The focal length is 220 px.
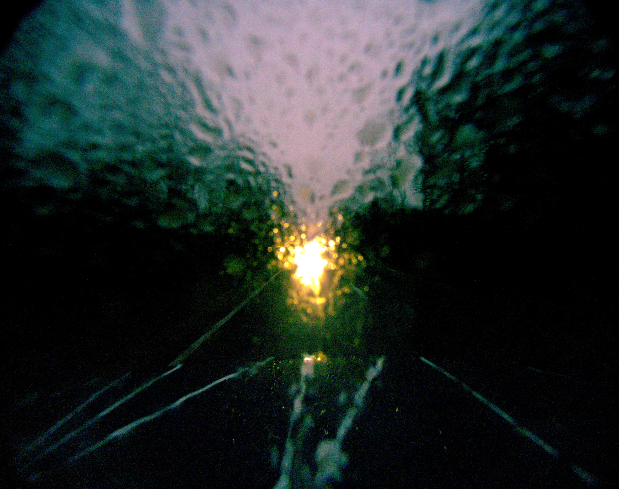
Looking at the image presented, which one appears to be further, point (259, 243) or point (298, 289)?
point (259, 243)

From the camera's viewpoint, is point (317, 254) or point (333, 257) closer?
point (333, 257)

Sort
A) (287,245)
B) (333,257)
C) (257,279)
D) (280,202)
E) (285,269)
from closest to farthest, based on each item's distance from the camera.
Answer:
(257,279) → (285,269) → (333,257) → (280,202) → (287,245)

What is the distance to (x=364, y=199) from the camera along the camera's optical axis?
51.9 meters

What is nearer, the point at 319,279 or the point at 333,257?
the point at 319,279

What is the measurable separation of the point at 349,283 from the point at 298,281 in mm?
2226

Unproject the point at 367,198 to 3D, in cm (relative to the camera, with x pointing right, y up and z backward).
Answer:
(1317, 1121, -5044)

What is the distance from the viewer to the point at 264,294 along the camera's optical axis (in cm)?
756

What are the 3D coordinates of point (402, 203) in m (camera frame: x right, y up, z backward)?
(17.12, 8.07, -40.32)

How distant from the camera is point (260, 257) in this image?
103 feet

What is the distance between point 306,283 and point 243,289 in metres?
2.54

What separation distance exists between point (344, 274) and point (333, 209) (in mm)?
68313

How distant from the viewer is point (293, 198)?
2371 inches

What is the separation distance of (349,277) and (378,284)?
72.2 inches

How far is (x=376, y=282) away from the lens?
927 cm

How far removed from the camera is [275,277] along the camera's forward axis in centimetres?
1114

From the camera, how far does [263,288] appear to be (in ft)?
27.9

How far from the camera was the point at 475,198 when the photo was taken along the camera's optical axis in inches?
682

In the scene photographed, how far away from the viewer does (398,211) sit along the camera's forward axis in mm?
40654

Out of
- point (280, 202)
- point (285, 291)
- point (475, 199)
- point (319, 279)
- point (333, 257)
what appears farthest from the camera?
point (280, 202)

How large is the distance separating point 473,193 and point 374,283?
47.1 feet

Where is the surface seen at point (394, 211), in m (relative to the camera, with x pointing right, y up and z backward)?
(15.87, 6.72, -41.22)

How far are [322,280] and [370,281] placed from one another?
2.10m
